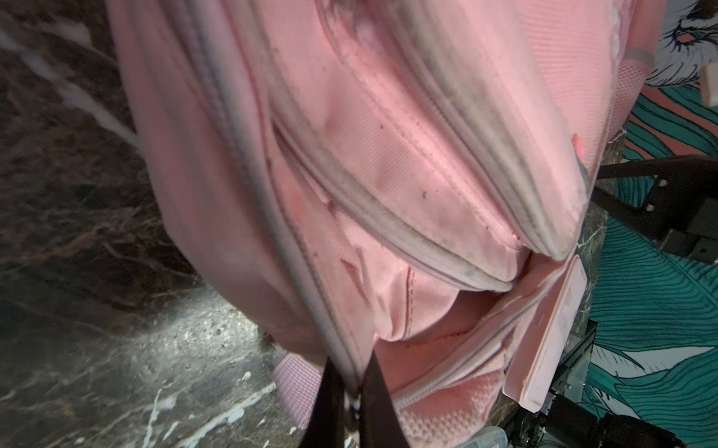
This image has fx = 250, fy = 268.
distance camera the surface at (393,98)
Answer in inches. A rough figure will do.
3 inches.
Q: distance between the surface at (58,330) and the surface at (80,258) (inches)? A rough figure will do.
1 inch.
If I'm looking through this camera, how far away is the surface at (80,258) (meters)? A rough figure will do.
0.09 meters.
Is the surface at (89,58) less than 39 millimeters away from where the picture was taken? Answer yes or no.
No.
